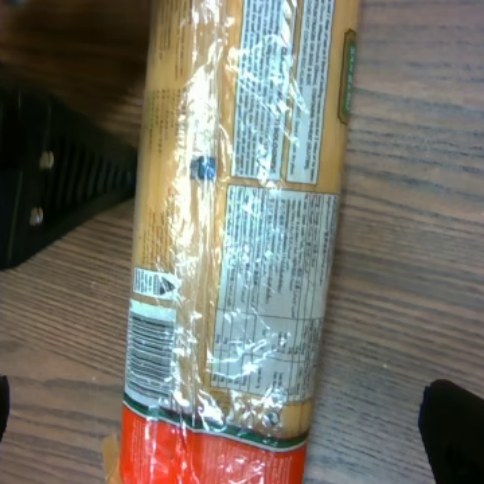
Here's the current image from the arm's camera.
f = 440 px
In order to align with the long pasta pack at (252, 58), should the arm translate left or right?
1. right 2. left
Answer: 1
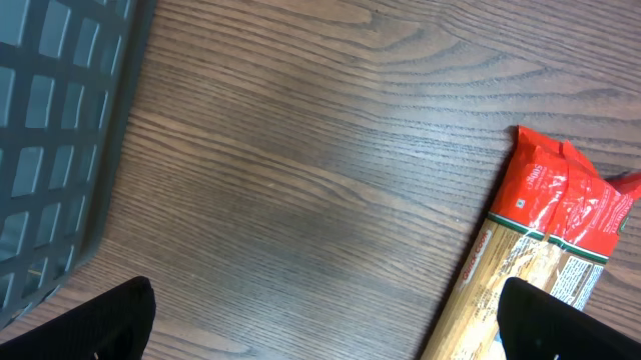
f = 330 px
In order to align with the long pasta pack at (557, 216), should the arm translate left or right?
1. left 2. right
Answer: 2
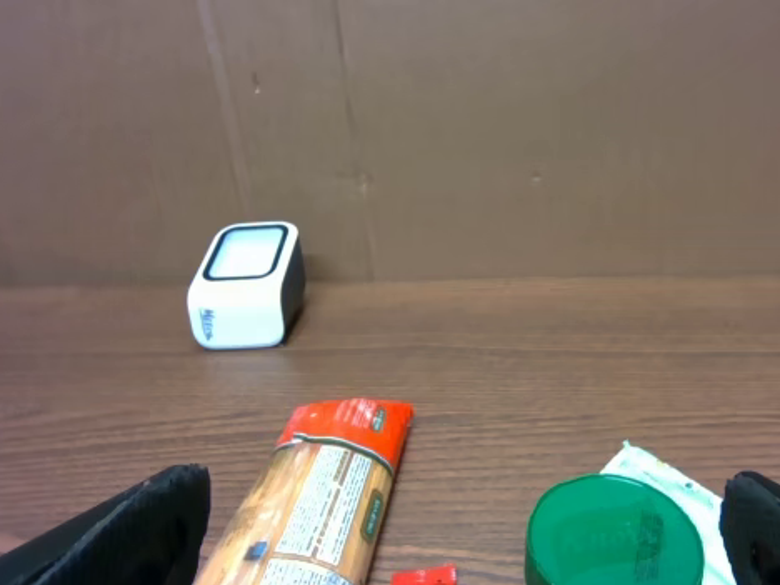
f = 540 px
In order to align with the green lid, should the arm translate left or right?
1. left 2. right
Answer: 2
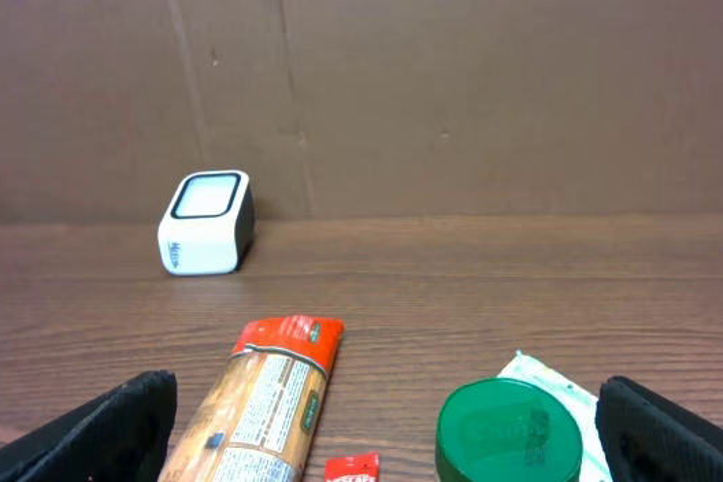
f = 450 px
In order to align with the green lid, should the arm translate left or right?
1. left 2. right
Answer: 2
